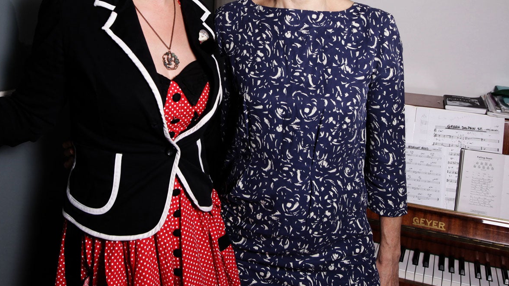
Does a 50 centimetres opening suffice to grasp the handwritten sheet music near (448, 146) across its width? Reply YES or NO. YES.
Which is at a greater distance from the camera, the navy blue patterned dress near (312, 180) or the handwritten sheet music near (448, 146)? Of the navy blue patterned dress near (312, 180) and the handwritten sheet music near (448, 146), the one sitting further away is the handwritten sheet music.
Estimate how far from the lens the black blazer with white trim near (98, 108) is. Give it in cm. The black blazer with white trim near (98, 108) lies at roughly 123 centimetres from the camera.
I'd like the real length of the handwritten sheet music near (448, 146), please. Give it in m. At its longest, the handwritten sheet music near (448, 146) measures roughly 0.32 metres.
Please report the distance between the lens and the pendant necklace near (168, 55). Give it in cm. The estimated depth of the pendant necklace near (168, 55) from the camera is 132 centimetres.
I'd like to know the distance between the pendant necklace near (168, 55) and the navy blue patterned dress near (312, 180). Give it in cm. The distance of the pendant necklace near (168, 55) from the navy blue patterned dress near (312, 180) is about 41 centimetres.
